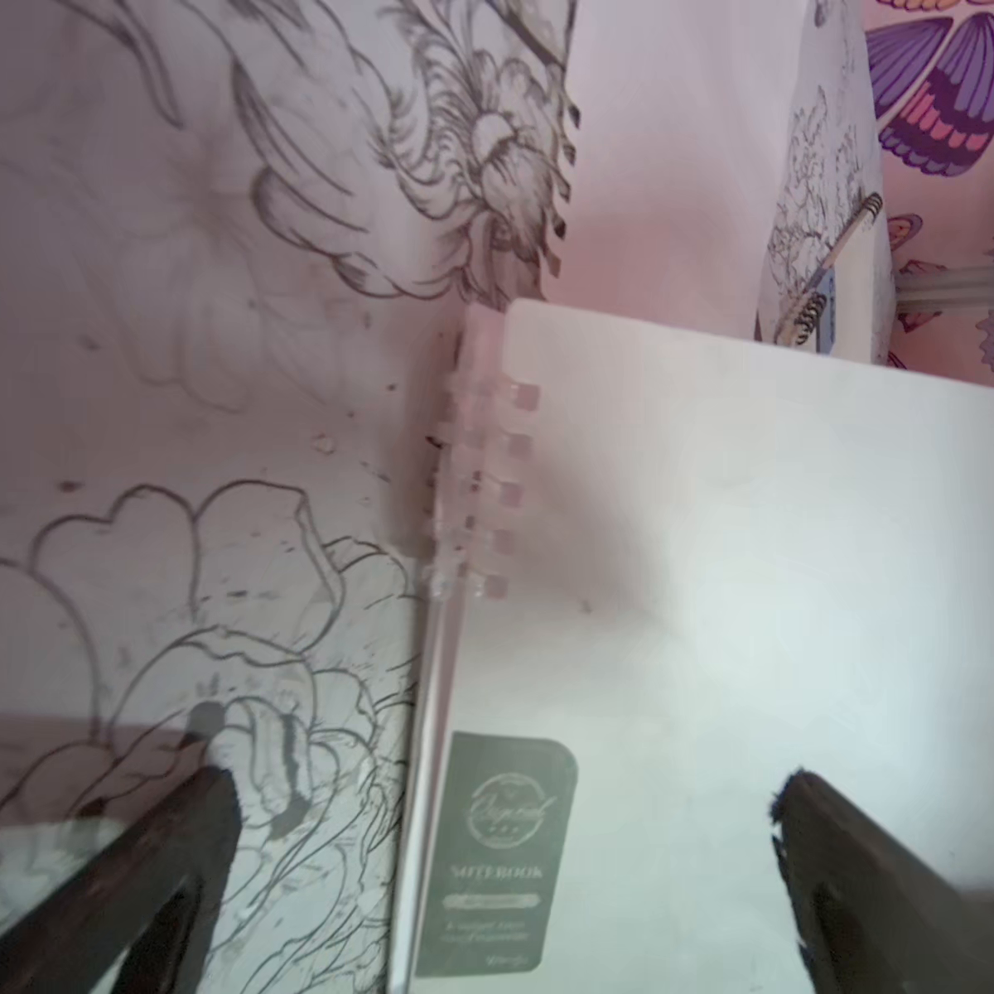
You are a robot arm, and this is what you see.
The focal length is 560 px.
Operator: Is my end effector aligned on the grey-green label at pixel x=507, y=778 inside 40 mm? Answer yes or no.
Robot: Yes
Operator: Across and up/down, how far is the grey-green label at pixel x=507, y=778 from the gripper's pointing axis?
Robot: 1 mm left, 25 mm down
